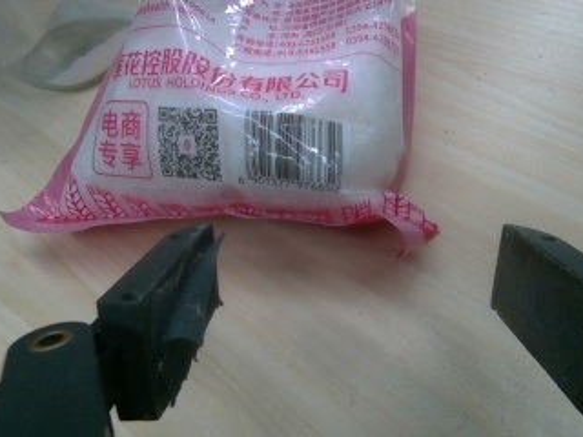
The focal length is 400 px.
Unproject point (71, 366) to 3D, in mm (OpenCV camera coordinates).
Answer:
(-30, 20, 56)

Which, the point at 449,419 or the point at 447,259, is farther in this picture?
the point at 447,259

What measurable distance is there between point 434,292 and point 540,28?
16.2 cm

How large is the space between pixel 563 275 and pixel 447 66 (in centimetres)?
14.9

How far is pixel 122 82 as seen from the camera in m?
0.14

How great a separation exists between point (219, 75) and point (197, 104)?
0.042 feet

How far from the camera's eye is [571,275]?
69mm

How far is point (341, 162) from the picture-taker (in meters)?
0.12

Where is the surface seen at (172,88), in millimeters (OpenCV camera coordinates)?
(-38, -42, 129)

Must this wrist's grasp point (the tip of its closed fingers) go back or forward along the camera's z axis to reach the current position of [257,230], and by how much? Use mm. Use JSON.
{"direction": "forward", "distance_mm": 42}

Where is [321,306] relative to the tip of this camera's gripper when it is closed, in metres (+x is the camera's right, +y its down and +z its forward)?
(-0.006, 0.023, 0.021)

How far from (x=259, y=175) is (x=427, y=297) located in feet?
0.22

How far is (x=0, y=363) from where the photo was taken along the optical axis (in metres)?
0.14

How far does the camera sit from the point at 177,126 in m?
0.13

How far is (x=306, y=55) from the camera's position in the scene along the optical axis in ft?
0.43

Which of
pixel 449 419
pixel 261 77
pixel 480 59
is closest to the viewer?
pixel 449 419

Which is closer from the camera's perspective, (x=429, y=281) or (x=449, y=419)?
(x=449, y=419)

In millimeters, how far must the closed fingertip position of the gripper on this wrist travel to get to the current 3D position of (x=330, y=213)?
17

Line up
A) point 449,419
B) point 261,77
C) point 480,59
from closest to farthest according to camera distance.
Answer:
point 449,419 → point 261,77 → point 480,59

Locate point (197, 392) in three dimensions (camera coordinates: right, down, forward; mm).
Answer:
(-29, 53, 123)

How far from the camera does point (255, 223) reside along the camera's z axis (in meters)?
0.15

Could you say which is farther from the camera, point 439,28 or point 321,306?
point 439,28

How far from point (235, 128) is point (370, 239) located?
0.06 m

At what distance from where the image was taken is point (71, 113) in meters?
0.21

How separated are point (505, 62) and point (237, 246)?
0.510 feet

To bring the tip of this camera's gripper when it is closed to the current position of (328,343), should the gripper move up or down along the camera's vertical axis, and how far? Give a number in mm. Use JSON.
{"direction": "down", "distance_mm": 33}

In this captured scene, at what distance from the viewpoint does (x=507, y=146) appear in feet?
0.52
